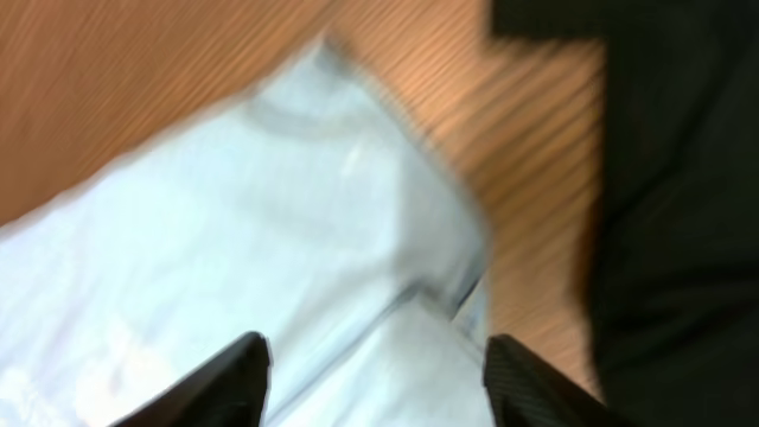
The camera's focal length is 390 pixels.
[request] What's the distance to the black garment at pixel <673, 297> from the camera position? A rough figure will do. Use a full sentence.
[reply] Measured from the camera, the black garment at pixel <673, 297> is 184 mm away.
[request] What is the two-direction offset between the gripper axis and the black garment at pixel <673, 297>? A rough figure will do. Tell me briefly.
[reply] Go 143 mm right and 43 mm down.
